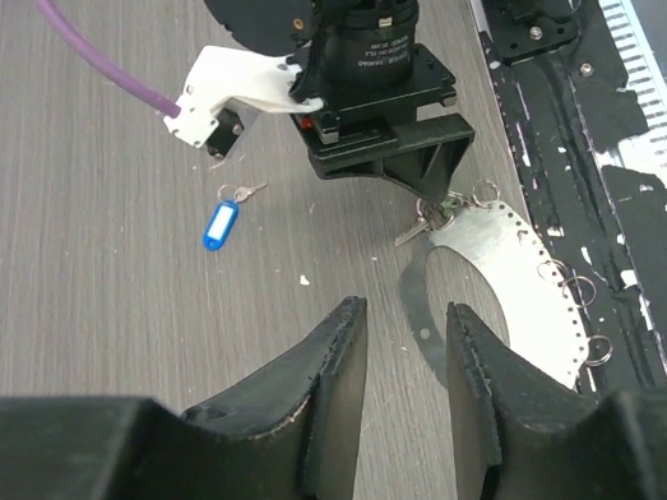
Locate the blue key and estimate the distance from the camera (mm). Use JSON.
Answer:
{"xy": [218, 225], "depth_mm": 516}

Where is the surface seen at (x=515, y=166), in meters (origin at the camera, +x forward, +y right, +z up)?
(0.427, 0.147, 0.067)

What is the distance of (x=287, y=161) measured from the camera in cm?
51.3

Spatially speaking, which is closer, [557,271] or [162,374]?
[557,271]

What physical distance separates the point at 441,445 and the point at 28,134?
55.8cm

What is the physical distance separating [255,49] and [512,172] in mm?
256

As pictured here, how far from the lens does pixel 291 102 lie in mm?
297

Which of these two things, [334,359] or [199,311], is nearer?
[334,359]

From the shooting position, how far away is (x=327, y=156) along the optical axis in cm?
30.2

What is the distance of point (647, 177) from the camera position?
380mm

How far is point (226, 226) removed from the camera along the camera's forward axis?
1.685 feet

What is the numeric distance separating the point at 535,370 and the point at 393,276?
1.141 feet

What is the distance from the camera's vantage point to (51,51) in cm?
68.8

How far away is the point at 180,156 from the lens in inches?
22.21

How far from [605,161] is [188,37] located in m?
0.449

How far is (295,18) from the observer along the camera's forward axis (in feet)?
0.717

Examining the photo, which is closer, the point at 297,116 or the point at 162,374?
the point at 297,116

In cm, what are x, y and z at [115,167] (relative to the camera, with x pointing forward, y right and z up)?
(59.2, -21.7, 8.3)
